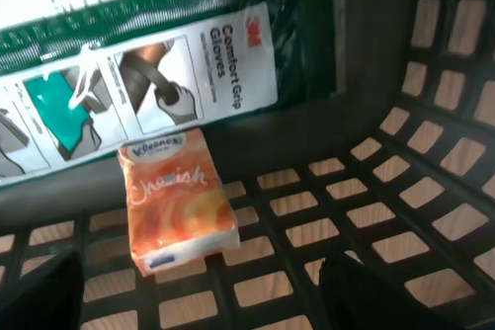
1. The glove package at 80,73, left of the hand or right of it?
Left
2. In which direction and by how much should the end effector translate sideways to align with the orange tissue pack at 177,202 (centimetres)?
1.0 cm to the left
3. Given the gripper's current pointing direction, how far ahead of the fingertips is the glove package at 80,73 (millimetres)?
95 mm
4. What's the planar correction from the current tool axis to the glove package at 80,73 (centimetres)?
6.1 cm to the left / 3.6 cm up
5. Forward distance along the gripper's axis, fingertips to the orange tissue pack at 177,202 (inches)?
2.3 in
